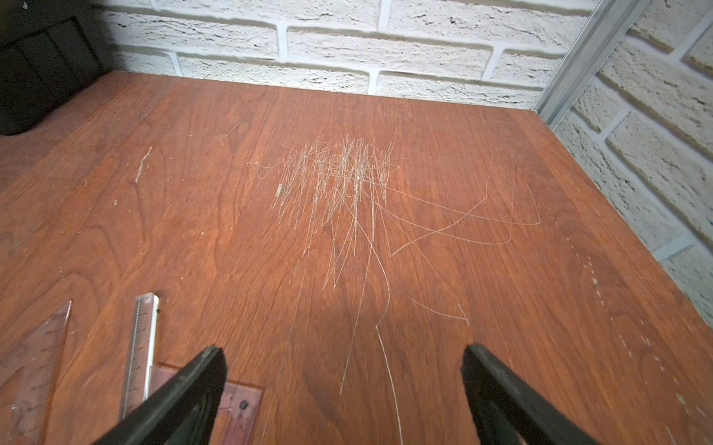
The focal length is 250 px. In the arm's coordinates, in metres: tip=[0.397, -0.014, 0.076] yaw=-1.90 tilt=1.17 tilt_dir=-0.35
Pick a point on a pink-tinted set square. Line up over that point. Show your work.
Pink-tinted set square: pixel (241, 409)
Where the gripper would land: (340, 390)
Offset right in the picture ≈ -0.053 m
Offset up in the picture ≈ -0.010 m
Picture right, in the arm's axes = (cos(yaw), sin(yaw)) = (cos(-1.90), sin(-1.90)) = (-0.323, -0.946)
Picture up, in the arm's axes = (-sin(yaw), cos(yaw)) = (0.946, -0.323)
Move = offset right · picture right + offset up · picture up = -0.053 · (-0.323, -0.946) + (-0.010) · (0.946, -0.323) = (0.008, 0.053) m
Goal = tip + move = (0.397, -0.014) + (0.008, 0.053) = (0.405, 0.039) m
Length of the move = √(0.008² + 0.053²) = 0.054 m
Lined up before the move (within 0.02 m)? 0.054 ≥ 0.02, so no
